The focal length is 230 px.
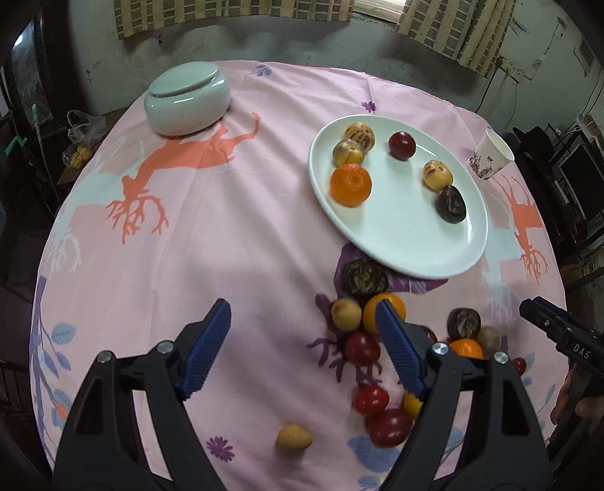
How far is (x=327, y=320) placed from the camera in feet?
0.67

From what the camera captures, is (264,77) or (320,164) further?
(264,77)

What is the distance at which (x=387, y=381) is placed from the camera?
0.18m

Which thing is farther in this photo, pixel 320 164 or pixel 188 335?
pixel 320 164

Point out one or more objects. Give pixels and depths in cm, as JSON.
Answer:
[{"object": "white plate", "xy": [400, 246], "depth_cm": 24.2}, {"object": "worktop", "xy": [234, 234], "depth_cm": 22.9}, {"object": "mandarin", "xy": [350, 185], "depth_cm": 23.5}, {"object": "lidded bowl", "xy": [188, 98], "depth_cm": 24.3}, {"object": "loose fruits", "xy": [362, 348], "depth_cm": 17.5}]

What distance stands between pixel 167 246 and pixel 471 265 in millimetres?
327

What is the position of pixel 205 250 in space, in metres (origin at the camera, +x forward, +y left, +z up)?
(0.218, 0.097, -0.010)

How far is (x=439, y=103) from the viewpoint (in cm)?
42.9

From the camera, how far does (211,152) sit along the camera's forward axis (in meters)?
0.28

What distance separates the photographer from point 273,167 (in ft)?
0.90

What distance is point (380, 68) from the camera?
760 millimetres

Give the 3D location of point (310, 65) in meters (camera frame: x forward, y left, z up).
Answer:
(0.774, -0.036, 0.736)

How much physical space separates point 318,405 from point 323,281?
0.12 metres

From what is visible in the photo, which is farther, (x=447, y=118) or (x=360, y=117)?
(x=447, y=118)

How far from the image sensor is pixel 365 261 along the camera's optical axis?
214 mm

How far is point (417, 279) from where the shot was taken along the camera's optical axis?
0.753 feet

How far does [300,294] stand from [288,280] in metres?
0.02

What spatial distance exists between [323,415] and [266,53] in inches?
42.71
